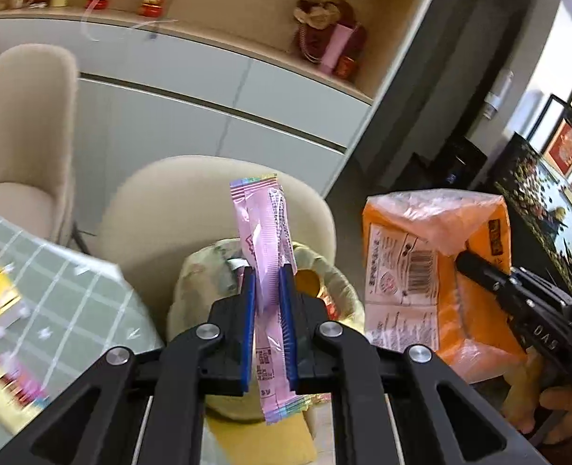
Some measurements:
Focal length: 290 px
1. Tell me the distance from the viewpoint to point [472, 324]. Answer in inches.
6.9 inches.
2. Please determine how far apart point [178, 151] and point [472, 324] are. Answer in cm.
96.1 centimeters.
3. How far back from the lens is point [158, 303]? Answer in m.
0.386 meters.
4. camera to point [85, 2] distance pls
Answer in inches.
25.6 inches.
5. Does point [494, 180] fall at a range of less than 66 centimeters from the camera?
No.
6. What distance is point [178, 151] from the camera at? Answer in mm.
914 millimeters.
